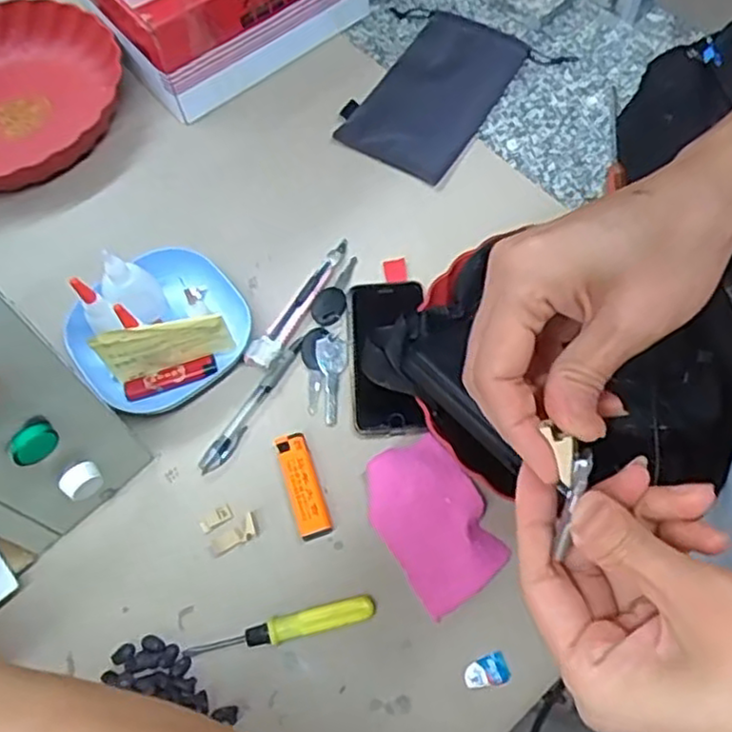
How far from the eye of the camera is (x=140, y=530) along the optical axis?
21.35 inches

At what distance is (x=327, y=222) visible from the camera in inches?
26.71

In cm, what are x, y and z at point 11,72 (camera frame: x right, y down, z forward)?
(-41.0, -33.9, 81.3)

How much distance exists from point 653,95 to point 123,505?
1.946ft

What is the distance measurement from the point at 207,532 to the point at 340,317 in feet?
0.682

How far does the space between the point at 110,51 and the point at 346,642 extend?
649mm

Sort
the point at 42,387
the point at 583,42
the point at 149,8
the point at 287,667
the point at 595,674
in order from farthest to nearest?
the point at 583,42
the point at 149,8
the point at 287,667
the point at 42,387
the point at 595,674

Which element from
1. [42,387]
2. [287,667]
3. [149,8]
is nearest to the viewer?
[42,387]

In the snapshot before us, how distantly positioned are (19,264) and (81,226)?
0.069m

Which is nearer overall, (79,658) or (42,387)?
(42,387)

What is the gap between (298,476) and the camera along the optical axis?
54.4 cm

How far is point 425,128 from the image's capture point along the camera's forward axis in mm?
700

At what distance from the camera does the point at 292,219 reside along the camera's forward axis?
67.8 cm

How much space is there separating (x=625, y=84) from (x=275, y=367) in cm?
46.8

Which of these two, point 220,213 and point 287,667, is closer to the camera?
point 287,667

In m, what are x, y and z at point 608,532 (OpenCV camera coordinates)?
(0.080, 0.055, 0.235)

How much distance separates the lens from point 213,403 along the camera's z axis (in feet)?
1.954

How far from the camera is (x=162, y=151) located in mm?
725

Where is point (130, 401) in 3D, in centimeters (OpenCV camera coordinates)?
(-19.6, 2.9, 59.0)

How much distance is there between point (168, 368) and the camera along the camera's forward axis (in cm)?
59.4

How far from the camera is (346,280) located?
638mm

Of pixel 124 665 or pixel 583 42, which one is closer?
pixel 124 665
